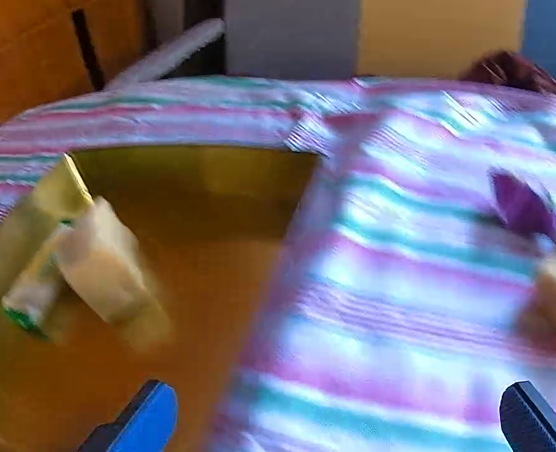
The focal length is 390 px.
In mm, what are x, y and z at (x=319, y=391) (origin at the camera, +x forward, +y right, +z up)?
(195, 21, -89)

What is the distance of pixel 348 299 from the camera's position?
0.766ft

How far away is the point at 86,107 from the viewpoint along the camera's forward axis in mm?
597

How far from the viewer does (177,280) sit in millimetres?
275

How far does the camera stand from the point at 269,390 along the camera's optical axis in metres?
0.199

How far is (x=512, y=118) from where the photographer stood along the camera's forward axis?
381mm

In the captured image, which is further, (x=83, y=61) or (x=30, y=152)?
(x=83, y=61)

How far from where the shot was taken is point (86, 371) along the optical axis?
231 millimetres

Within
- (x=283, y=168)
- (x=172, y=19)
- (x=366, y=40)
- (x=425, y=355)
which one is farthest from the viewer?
(x=172, y=19)

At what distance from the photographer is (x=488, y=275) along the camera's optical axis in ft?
0.780

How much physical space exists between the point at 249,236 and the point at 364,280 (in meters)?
0.096

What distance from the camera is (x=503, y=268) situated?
24.0cm

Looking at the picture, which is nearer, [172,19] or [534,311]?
[534,311]

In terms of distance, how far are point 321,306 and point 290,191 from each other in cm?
10.0

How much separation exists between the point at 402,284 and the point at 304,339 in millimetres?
74

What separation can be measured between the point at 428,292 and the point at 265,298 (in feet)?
0.348

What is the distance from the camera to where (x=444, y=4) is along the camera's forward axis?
722mm

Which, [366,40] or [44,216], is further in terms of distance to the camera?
[366,40]

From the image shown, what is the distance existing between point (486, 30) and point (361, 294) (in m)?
0.799

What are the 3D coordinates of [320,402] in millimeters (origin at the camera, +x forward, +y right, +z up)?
(191, 21, -93)

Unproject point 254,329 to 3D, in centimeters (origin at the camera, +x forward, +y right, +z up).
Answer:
(23.2, -1.5, -6.3)

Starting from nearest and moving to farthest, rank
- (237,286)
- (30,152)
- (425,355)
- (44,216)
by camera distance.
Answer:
(425,355), (237,286), (44,216), (30,152)

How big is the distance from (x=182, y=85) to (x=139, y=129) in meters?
0.110
